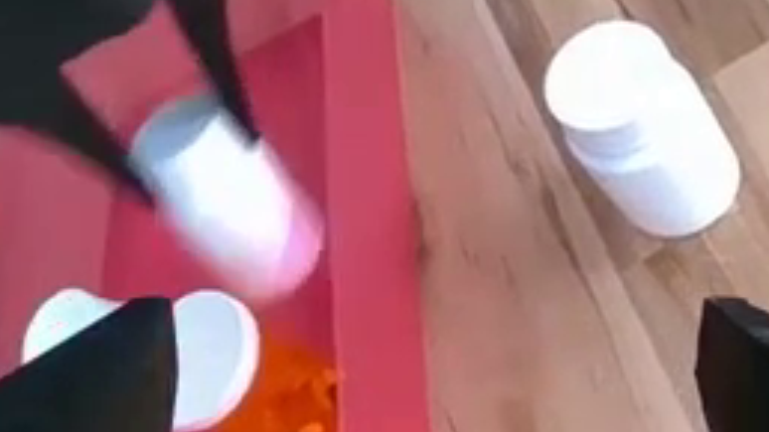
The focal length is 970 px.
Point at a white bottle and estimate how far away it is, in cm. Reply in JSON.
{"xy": [651, 147], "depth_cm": 27.0}
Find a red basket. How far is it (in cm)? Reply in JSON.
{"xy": [61, 236], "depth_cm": 44.6}
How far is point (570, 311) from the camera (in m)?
0.320
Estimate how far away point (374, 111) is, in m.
0.369
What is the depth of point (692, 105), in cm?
27.6
